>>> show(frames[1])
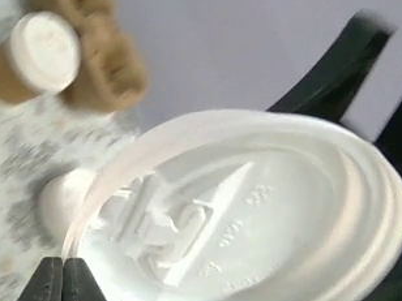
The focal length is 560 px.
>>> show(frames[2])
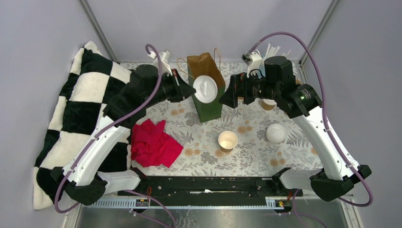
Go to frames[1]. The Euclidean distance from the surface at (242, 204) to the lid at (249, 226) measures 0.3 inches.
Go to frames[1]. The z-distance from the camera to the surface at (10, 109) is 26.0 inches.
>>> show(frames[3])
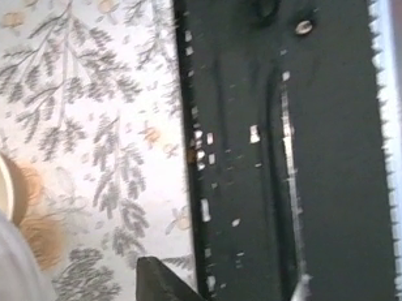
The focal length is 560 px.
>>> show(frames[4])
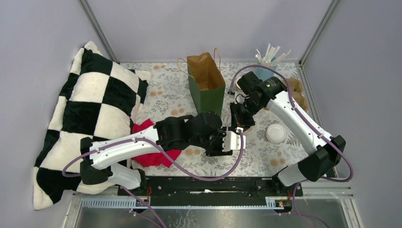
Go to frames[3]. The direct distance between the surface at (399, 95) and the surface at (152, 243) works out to 7.3 inches.
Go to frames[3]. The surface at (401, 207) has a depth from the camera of 15.5 inches.
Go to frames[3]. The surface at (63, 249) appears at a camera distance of 15.1 inches.
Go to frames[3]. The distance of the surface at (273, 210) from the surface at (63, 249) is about 5.7 inches.
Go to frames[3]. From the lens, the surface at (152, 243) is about 15.2 inches away.
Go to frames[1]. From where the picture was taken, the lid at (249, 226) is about 6.4 inches away.
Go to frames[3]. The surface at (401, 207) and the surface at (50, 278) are 9.3 inches apart.
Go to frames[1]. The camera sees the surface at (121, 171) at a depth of 5.5 inches.
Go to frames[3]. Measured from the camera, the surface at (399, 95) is 15.7 inches away.
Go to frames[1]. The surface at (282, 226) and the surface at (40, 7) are 25.1 inches apart.
